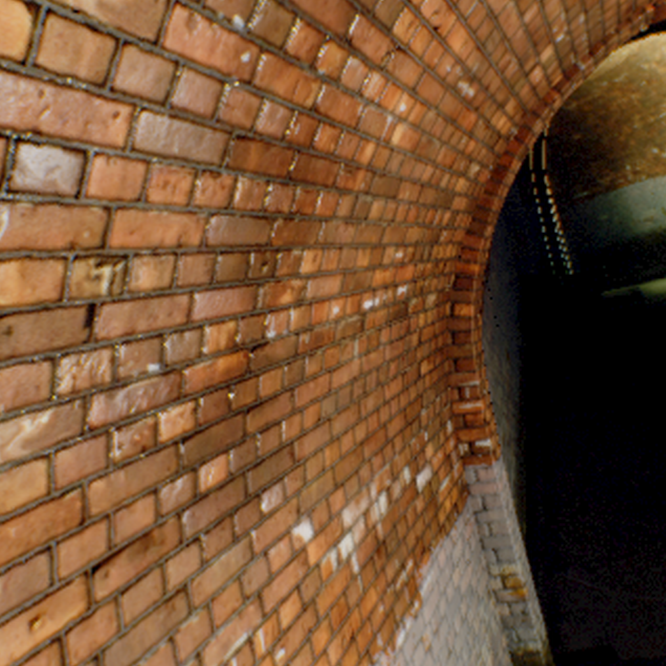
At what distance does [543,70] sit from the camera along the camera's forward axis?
339 centimetres

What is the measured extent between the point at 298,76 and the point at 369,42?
0.32 metres

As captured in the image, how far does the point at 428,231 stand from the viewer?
10.8ft

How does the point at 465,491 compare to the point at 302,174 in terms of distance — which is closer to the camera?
the point at 302,174

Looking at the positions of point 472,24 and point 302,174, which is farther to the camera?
point 472,24

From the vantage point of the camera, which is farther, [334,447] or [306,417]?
[334,447]

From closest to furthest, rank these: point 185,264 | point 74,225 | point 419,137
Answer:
point 74,225 < point 185,264 < point 419,137

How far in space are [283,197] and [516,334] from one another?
6.13 m

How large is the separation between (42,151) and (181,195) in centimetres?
37

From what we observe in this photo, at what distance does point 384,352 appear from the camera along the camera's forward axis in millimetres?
3083

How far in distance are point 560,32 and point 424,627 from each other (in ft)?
9.49

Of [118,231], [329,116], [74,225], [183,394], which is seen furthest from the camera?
[329,116]

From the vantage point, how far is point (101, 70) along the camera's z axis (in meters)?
1.11

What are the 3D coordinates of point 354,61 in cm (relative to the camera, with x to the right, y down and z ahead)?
(7, -72, 180)

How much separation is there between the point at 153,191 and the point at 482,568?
3657 millimetres

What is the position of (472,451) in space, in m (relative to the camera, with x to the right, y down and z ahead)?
(0.91, 0.77, 4.27)

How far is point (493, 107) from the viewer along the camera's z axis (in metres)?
3.17

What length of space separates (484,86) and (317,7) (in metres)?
1.55

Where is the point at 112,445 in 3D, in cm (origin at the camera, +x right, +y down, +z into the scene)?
(-46, 24, 144)

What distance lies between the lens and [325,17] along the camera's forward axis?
61.7 inches

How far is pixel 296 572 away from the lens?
2.22 meters

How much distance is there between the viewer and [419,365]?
3675 mm

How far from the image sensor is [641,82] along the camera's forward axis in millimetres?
14855
